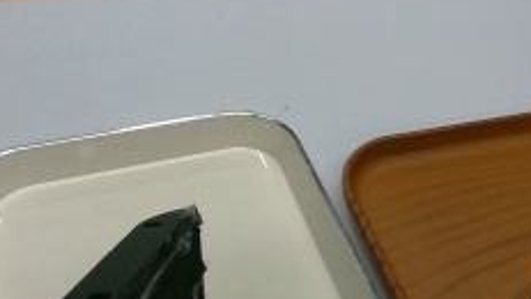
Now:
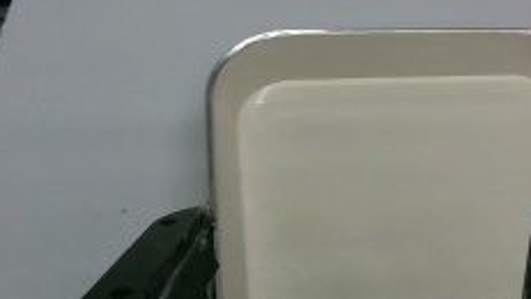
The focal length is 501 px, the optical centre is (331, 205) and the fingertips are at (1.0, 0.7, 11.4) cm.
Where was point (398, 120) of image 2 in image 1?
[128, 201]
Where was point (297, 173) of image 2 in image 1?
[31, 260]
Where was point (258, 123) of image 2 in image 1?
[0, 224]
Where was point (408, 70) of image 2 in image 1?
[138, 159]
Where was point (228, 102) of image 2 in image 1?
out of view
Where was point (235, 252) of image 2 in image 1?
out of view
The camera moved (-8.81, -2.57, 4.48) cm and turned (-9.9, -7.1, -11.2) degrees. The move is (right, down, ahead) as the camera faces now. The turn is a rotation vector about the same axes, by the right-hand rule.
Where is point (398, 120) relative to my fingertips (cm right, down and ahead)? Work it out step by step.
Same point in image 1: (128, 201)
Lens distortion: small
Without the rotation = (128, 201) rotated by (9.9, 7.1, 11.2) degrees = (206, 83)
Disparity in x = 206 - 398 = -192 px
Pixels from centre = 206 - 331 = -125 px
Depth = (focal length × move right - pixels from centre × move ahead) / disparity = (501 × (-8.81) - (-125) × 4.48) / (-192) = (-4413.81 - (-560)) / (-192) = -3853.81 / (-192) = 20.1 cm
Right of the camera = (x - centre x) × depth / focal length = (398 - 331) × 20.1 / 501 = 2.7 cm
Down from the camera = (y - centre y) × depth / focal length = (120 - 205) × 20.1 / 501 = -3.4 cm
Offset = (right, down, depth) - fingertips = (2.7, -3.4, 20.1) - (1.0, 0.7, 11.4) = (1.7, -4.1, 8.7) cm
Between the fingers? no
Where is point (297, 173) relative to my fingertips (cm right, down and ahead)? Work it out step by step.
Same point in image 1: (31, 260)
Lens distortion: small
Without the rotation = (31, 260) rotated by (9.9, 7.1, 11.2) degrees = (112, 123)
Disparity in x = 112 - 297 = -185 px
Pixels from centre = 112 - 331 = -219 px
Depth = (focal length × move right - pixels from centre × move ahead) / disparity = (501 × (-8.81) - (-219) × 4.48) / (-185) = (-4413.81 - (-981.12)) / (-185) = -3432.69 / (-185) = 18.6 cm
Right of the camera = (x - centre x) × depth / focal length = (297 - 331) × 18.6 / 501 = -1.3 cm
Down from the camera = (y - centre y) × depth / focal length = (173 - 205) × 18.6 / 501 = -1.2 cm
Offset = (right, down, depth) - fingertips = (-1.3, -1.2, 18.6) - (1.0, 0.7, 11.4) = (-2.3, -1.9, 7.2) cm
Between the fingers? no
